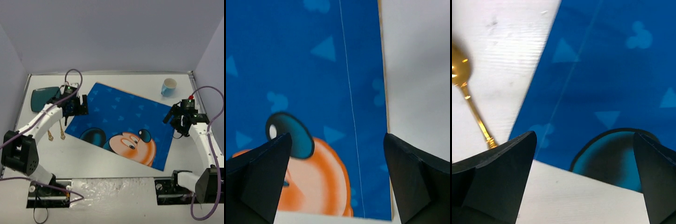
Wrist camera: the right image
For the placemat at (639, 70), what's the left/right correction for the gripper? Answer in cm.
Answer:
7.1 right
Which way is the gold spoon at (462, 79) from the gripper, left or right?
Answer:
left
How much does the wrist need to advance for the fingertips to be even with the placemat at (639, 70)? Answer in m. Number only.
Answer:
0.121
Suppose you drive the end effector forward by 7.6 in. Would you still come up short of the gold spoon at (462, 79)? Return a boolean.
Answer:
false
